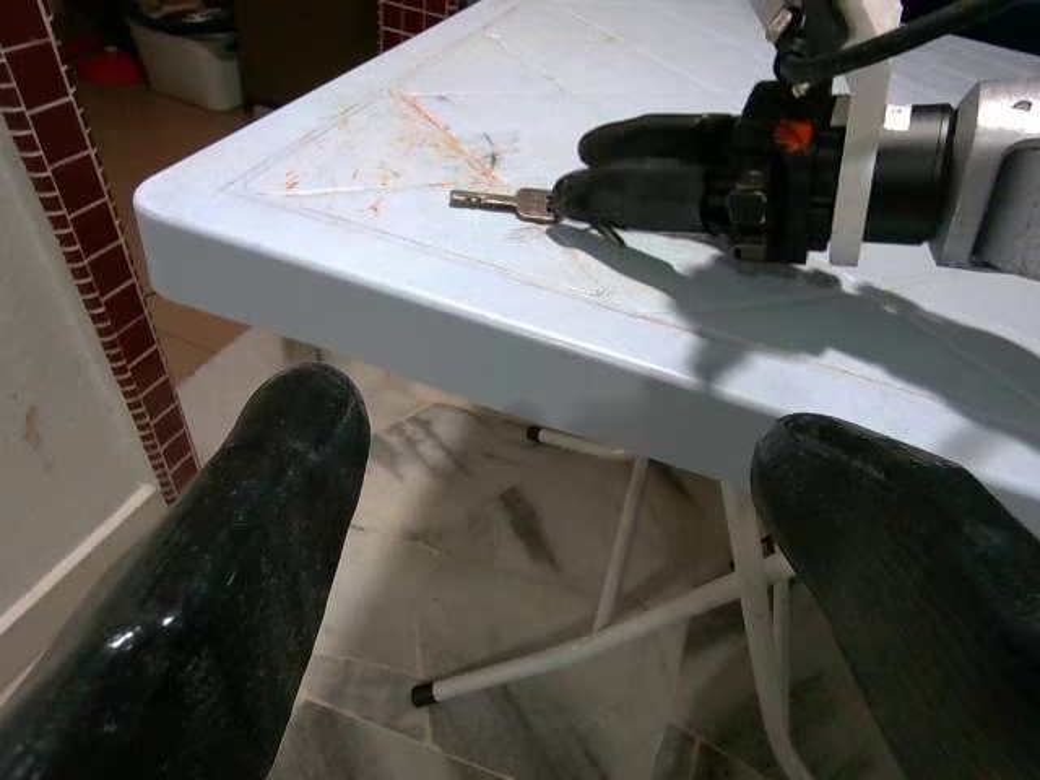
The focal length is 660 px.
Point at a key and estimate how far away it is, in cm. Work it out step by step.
Position in the image: (528, 203)
Edge pixels: (450, 206), (548, 206)
Size in the image = 548 − 450 = 98 px
Physical size ≈ 4.2 cm
Distance from the camera = focal length × physical size / size in the image = 660 × 4.2 / 98 = 28.3 cm
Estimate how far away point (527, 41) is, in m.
0.471
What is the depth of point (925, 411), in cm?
22.4
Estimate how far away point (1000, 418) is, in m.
0.226
